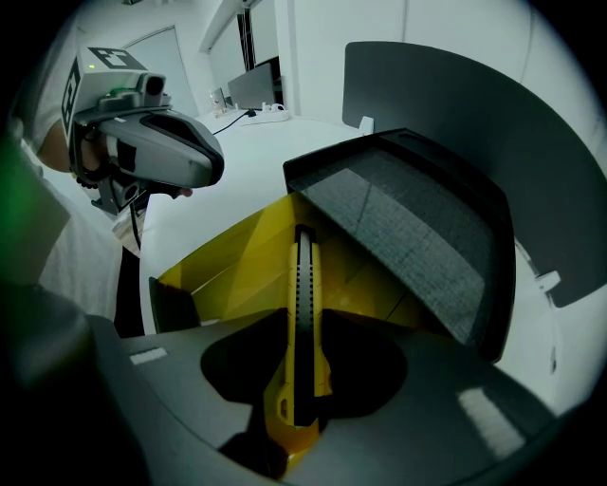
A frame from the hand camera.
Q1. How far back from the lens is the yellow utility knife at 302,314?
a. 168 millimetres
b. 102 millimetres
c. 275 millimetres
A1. b.

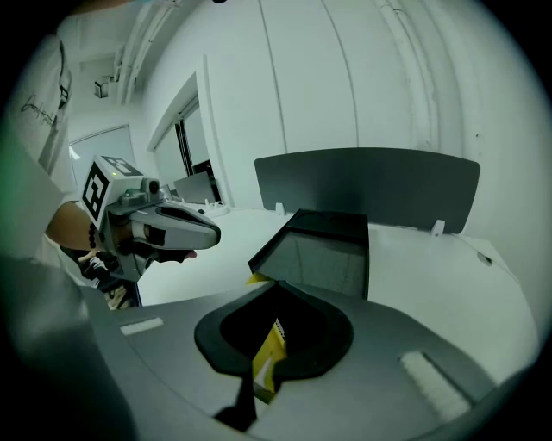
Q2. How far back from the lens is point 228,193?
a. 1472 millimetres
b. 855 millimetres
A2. b.

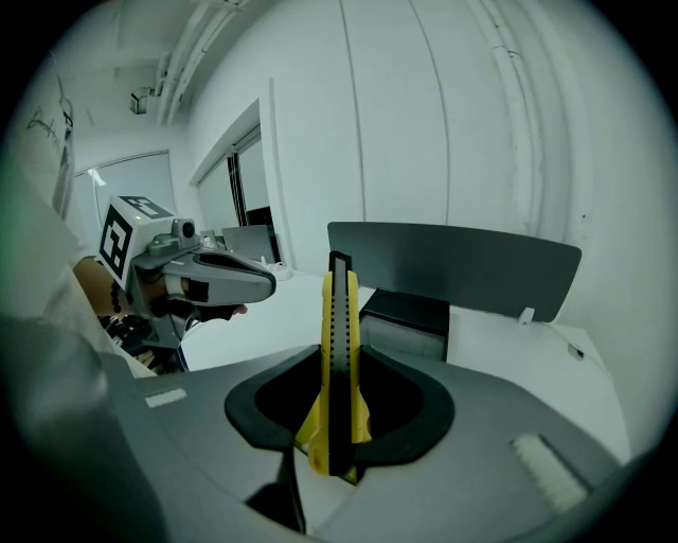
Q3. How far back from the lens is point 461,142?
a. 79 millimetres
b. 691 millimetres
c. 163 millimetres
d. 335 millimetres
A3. d.

